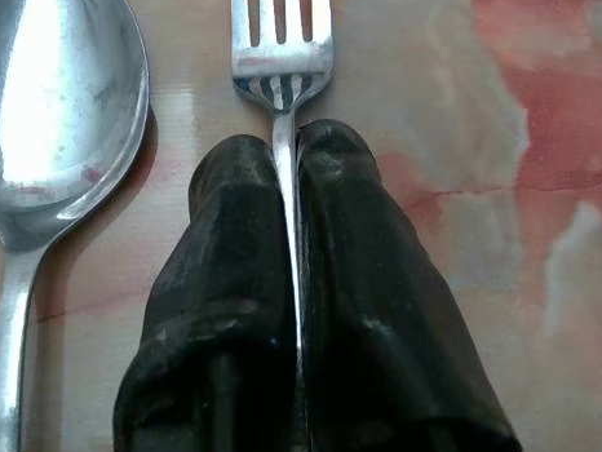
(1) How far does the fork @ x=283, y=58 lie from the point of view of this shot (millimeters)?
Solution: about 118 millimeters
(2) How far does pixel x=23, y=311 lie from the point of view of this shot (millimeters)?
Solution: about 84 millimeters
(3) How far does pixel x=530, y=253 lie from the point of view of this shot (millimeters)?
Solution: about 105 millimeters
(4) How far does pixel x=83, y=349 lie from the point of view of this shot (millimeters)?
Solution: about 85 millimeters
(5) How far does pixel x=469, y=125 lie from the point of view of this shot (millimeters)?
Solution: about 119 millimeters
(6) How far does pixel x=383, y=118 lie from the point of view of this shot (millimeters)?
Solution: about 117 millimeters
